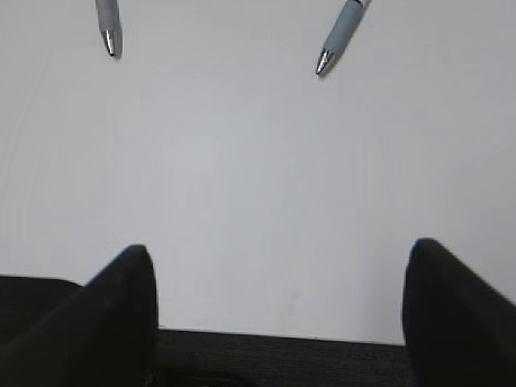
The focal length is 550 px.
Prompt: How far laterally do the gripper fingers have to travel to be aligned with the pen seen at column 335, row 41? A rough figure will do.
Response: Right 39mm.

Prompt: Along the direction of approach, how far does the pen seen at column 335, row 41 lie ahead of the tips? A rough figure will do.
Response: 244mm.

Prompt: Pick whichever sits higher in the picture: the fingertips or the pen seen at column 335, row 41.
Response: The pen seen at column 335, row 41.

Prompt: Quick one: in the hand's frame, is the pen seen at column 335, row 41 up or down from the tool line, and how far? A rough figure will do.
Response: Up 4mm.

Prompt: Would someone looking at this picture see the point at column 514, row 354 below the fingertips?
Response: Yes.

